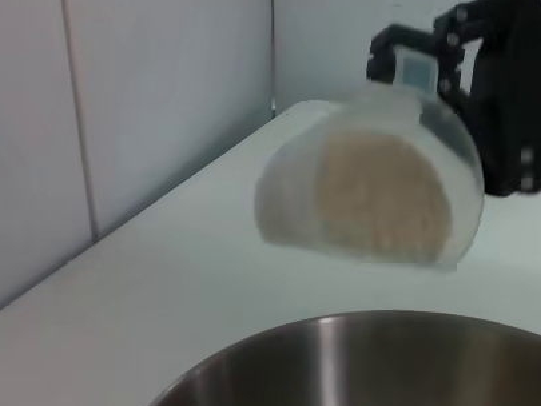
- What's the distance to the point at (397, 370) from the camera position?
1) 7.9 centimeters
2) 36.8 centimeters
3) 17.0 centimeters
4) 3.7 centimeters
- 2
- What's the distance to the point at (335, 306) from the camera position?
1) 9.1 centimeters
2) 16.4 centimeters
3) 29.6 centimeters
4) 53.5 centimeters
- 4
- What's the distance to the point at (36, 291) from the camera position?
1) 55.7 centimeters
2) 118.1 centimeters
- 1
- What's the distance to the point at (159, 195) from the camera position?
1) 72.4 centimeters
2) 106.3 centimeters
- 1
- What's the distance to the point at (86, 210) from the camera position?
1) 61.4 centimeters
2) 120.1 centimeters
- 1
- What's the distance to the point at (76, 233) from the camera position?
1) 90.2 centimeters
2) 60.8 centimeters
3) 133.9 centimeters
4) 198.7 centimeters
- 2
